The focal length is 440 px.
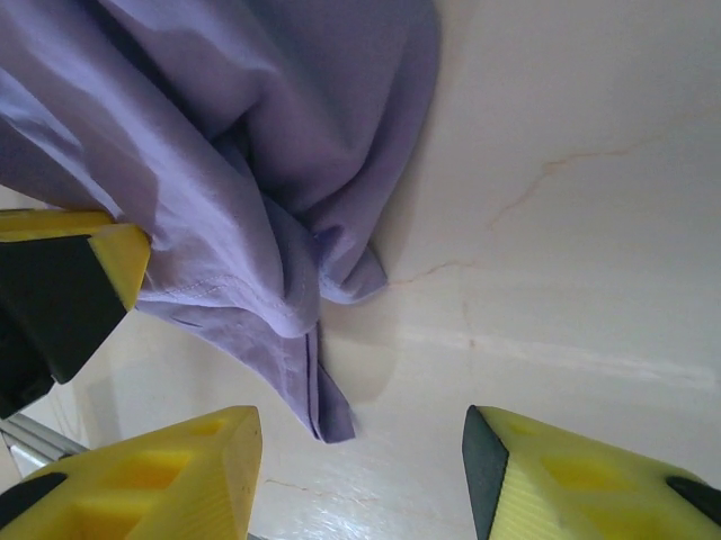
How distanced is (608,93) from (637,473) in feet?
0.37

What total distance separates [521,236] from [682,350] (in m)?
0.06

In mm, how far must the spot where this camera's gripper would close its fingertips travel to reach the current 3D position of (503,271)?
95

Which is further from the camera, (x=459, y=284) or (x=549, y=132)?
(x=459, y=284)

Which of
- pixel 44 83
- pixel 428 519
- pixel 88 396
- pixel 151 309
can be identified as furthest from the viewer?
pixel 88 396

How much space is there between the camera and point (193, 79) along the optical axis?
0.425ft

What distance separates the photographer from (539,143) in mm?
146

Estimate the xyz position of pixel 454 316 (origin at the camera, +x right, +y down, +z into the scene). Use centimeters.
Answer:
(4.0, 1.9, 18.3)

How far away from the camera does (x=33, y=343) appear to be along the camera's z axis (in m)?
0.16

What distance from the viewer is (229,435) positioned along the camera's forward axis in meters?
0.07

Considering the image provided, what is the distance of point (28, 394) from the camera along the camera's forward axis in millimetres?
168

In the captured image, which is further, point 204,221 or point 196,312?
point 196,312

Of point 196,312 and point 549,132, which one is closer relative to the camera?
point 549,132

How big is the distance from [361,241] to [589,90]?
0.302 ft

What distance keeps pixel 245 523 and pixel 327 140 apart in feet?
0.38

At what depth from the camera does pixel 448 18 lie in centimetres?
14.8

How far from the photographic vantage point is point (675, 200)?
131 mm

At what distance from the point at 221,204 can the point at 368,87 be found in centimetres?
6.4

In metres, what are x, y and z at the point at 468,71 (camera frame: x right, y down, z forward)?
(0.037, -0.068, 0.150)

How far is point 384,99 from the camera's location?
0.509 ft

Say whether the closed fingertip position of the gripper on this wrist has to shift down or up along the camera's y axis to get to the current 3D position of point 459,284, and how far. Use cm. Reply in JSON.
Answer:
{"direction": "up", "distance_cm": 2.8}

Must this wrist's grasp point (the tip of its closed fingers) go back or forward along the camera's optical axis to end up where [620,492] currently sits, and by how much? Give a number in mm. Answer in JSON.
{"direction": "back", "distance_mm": 33}

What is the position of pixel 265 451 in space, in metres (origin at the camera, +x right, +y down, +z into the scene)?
(-0.062, 0.120, 0.292)

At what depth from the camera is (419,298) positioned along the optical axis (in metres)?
0.19

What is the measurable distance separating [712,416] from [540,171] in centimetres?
9.8

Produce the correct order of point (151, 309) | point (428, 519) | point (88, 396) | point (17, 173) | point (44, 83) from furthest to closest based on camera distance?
point (88, 396), point (151, 309), point (428, 519), point (17, 173), point (44, 83)

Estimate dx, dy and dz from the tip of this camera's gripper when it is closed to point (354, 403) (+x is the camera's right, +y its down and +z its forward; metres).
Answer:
(-0.004, 0.036, 0.138)
